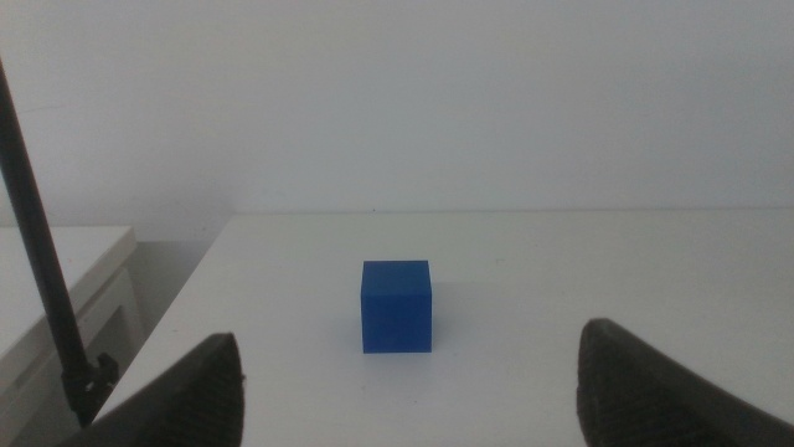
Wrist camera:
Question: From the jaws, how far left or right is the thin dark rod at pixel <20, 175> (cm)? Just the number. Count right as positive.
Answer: -27.0

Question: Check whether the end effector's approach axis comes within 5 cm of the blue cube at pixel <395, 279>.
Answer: no

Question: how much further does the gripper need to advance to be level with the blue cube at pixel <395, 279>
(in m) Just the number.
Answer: 0.274

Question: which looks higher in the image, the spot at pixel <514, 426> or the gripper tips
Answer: the gripper tips

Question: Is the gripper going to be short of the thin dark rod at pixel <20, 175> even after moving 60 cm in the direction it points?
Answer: no

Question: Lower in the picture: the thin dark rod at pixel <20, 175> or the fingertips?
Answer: the fingertips

